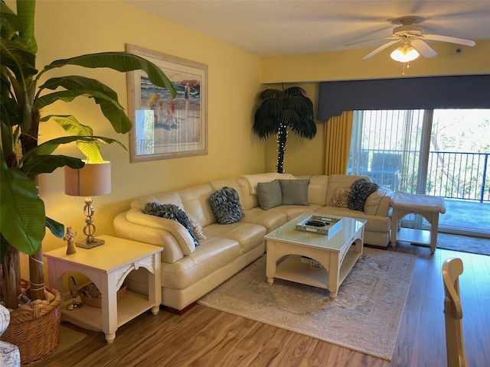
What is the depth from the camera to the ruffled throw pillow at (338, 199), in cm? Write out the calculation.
Edge pixels: (330, 199), (349, 199)
Actual size parallel to the image plane ≈ 27.1 cm
Size in pixels = 349 − 330 = 19 px
Focal length ≈ 360 px
Depth = focal length × actual size ÷ size in pixels = 360 × 27.1 ÷ 19 = 513.5 cm
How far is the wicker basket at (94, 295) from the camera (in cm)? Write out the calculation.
Edge pixels: (78, 292), (126, 292)
Actual size parallel to the image plane ≈ 38.8 cm
Size in pixels = 126 − 78 = 48 px
Depth = focal length × actual size ÷ size in pixels = 360 × 38.8 ÷ 48 = 291.0 cm
